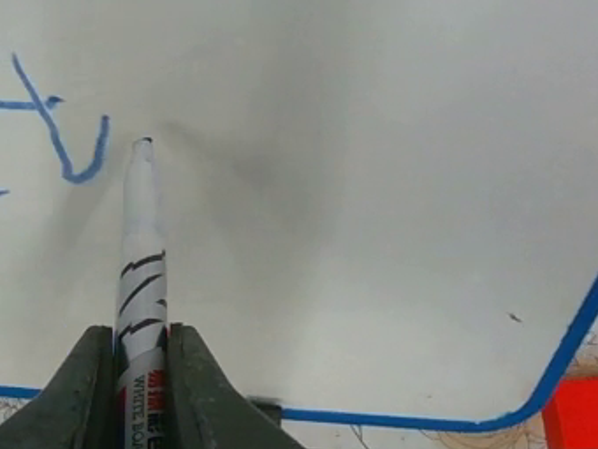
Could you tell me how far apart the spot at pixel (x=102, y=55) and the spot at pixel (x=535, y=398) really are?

Approximately 17.9 centimetres.

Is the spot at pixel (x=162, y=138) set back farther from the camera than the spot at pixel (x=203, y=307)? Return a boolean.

false

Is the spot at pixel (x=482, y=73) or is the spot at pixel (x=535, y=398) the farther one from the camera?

That would be the spot at pixel (x=535, y=398).

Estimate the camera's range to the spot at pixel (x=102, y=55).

Roughly 17.2 centimetres.

